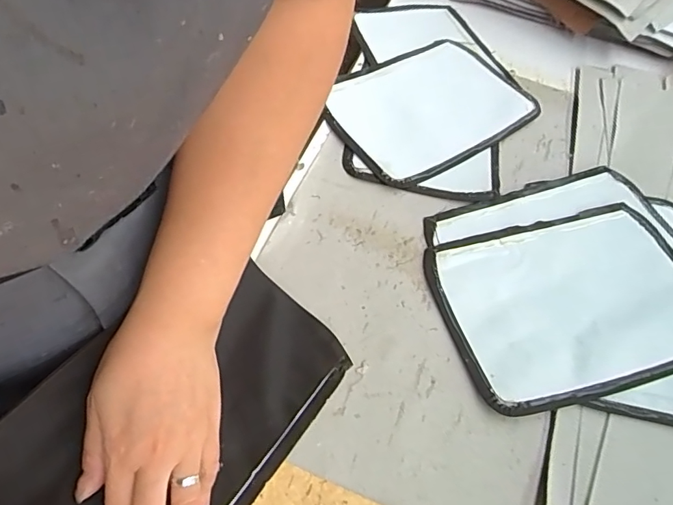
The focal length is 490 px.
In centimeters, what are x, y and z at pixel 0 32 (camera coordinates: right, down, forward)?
(-7.3, -4.8, 10.3)

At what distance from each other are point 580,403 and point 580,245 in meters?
0.144

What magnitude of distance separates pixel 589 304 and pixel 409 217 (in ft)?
0.529

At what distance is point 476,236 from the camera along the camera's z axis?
435 millimetres

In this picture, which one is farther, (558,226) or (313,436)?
(558,226)

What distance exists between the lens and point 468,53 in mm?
586

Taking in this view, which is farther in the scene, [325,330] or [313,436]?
[325,330]

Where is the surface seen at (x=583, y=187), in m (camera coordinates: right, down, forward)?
(0.237, -0.062, 0.479)

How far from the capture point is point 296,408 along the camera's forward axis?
33.7cm

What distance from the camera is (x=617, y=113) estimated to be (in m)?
0.537

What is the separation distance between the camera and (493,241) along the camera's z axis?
43.2cm

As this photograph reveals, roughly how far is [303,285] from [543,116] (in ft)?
1.115

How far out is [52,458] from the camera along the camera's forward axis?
0.899 ft

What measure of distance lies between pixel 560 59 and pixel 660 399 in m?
0.413

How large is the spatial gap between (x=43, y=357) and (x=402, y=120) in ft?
1.258

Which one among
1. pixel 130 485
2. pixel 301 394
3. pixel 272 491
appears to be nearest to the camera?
pixel 130 485

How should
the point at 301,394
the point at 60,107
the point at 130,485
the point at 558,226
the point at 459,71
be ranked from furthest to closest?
the point at 459,71 > the point at 558,226 > the point at 301,394 > the point at 130,485 > the point at 60,107

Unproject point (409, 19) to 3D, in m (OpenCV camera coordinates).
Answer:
(0.095, -0.303, 0.638)

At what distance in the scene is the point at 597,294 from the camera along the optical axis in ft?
1.330

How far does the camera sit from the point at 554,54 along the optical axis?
1.961 feet

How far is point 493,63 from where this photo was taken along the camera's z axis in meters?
0.576

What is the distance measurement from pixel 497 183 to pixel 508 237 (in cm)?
6.5

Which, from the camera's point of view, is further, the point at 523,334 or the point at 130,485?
the point at 523,334
